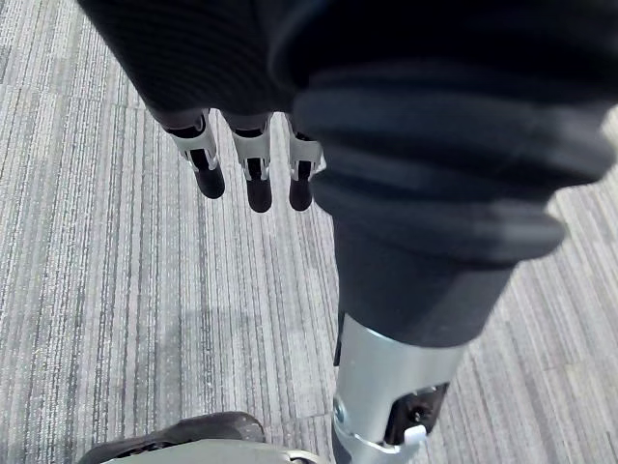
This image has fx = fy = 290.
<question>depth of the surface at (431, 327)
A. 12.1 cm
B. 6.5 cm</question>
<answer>B. 6.5 cm</answer>
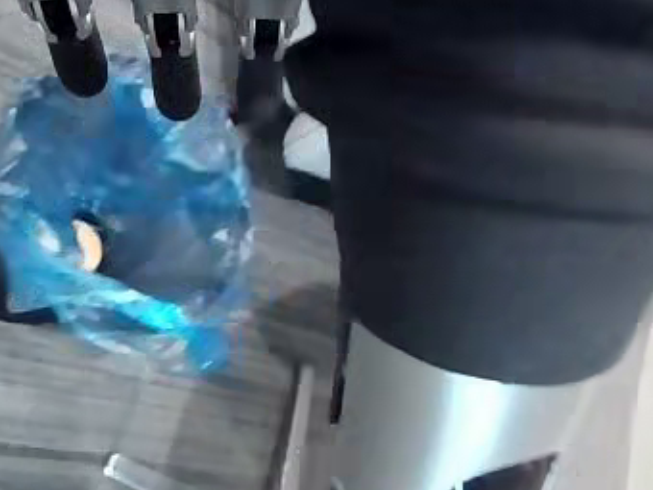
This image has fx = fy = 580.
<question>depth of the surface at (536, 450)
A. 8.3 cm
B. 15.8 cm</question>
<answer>A. 8.3 cm</answer>
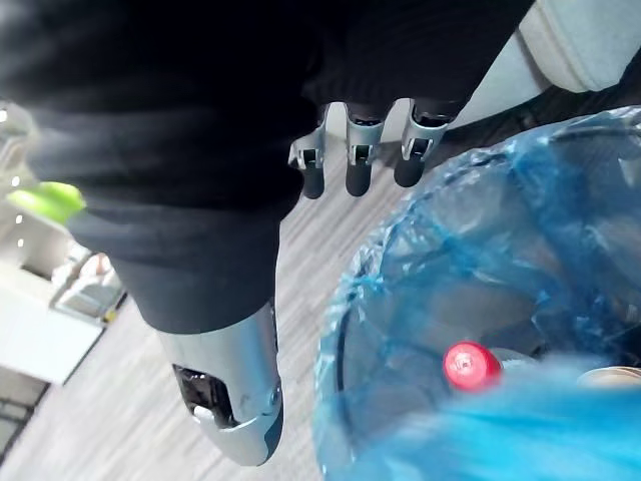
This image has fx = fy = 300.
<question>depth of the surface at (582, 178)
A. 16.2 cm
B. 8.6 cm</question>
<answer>A. 16.2 cm</answer>
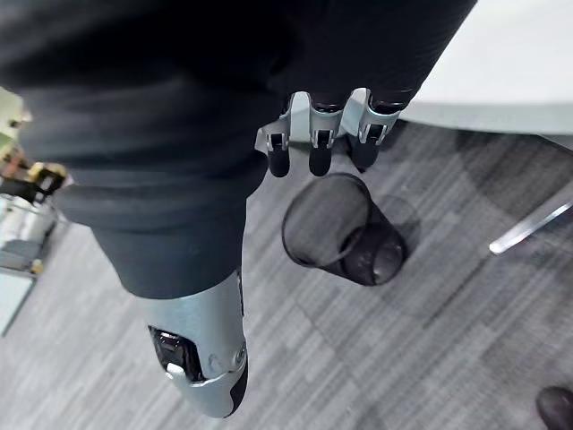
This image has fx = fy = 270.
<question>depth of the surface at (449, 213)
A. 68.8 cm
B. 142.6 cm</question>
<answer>A. 68.8 cm</answer>
